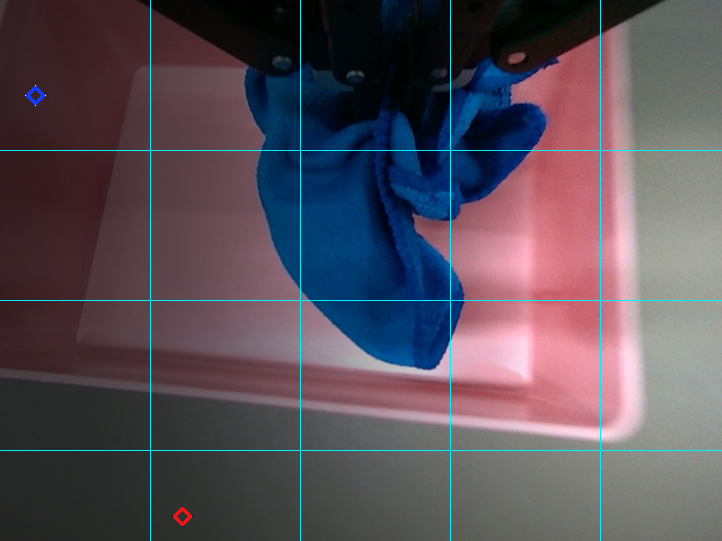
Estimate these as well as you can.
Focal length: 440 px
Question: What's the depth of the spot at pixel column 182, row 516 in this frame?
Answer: 27.3 centimeters

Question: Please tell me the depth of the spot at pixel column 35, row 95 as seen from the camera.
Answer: 25.7 centimeters

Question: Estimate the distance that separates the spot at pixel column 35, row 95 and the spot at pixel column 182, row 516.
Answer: 27.2 centimeters

